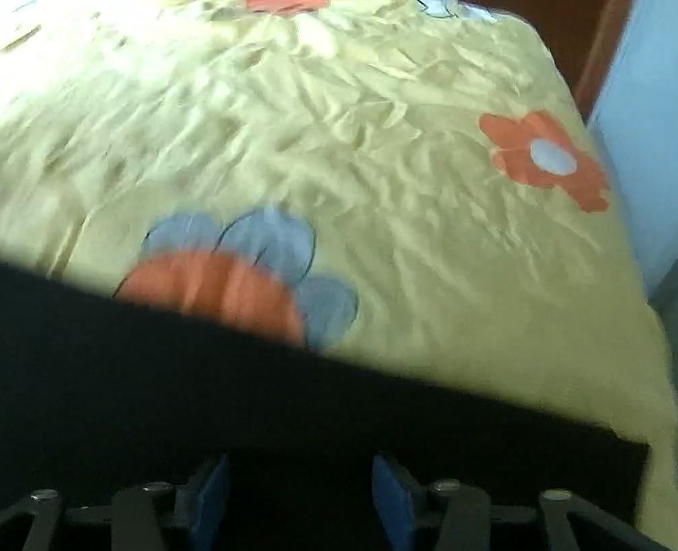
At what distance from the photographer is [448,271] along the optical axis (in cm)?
22.9

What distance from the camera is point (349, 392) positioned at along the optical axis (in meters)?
0.18

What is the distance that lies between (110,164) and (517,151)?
24.8 cm

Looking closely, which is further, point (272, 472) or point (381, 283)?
point (381, 283)

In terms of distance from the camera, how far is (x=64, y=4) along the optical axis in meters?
0.49

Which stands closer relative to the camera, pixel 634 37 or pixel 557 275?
pixel 557 275

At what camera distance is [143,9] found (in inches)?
17.82

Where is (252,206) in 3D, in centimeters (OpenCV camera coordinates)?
(-4.2, -3.5, 24.6)

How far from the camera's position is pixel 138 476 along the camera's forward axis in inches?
5.83

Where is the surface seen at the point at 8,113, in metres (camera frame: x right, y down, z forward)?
(-0.240, -0.130, 0.307)

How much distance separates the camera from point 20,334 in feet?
0.59

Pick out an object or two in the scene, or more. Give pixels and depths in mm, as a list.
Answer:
- pants (36, 378): 167 mm
- bedcover (307, 128): 305 mm

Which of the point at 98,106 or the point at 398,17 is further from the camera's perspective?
the point at 398,17

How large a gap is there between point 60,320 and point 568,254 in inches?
9.71

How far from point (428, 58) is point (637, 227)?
2.222 feet

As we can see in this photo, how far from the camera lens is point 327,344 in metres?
0.20

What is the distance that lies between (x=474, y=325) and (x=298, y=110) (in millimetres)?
187

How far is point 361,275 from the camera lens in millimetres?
221
